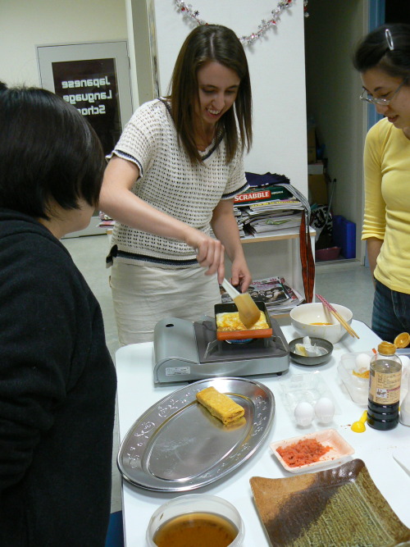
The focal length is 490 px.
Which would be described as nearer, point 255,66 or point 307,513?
point 307,513

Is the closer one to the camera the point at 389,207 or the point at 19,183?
the point at 19,183

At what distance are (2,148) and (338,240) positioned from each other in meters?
4.19

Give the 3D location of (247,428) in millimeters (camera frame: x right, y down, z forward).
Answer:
(90, 329, 1047)

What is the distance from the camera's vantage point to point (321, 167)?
4.64 metres

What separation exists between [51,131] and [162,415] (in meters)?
0.68

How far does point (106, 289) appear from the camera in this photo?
4.22 meters

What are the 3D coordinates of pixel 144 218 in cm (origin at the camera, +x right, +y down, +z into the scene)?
(-16, -15, 135)

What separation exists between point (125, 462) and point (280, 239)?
1.95m

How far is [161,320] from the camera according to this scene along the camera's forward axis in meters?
1.51

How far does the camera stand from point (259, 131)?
269cm

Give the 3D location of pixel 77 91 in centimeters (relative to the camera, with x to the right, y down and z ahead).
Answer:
(-141, -202, 546)

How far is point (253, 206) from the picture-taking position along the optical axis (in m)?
2.58

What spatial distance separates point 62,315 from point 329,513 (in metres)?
0.55

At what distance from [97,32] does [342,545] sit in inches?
223

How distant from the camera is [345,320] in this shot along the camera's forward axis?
147 centimetres

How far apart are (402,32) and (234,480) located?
1.18 metres

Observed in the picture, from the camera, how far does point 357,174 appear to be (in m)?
4.15

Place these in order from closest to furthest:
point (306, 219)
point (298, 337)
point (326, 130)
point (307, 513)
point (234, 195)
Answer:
point (307, 513) < point (298, 337) < point (234, 195) < point (306, 219) < point (326, 130)

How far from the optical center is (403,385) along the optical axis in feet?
3.81

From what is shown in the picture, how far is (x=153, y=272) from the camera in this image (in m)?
1.55

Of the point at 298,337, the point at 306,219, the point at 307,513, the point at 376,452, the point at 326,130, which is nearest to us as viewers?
the point at 307,513

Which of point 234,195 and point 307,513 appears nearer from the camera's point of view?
point 307,513
